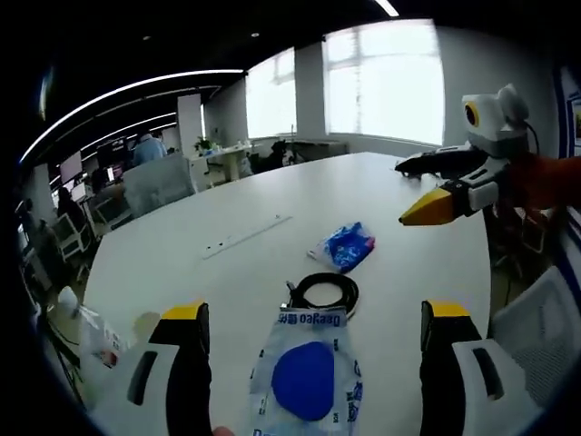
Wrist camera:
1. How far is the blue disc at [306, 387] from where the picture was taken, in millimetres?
165 millimetres
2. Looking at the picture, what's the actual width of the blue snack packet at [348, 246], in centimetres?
8.3 centimetres
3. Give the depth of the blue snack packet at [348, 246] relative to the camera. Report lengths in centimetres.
41.0 centimetres
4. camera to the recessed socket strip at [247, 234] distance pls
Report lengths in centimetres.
49.8 centimetres
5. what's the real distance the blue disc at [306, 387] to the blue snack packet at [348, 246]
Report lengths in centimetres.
29.7 centimetres
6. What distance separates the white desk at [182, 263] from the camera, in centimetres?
38.7 centimetres
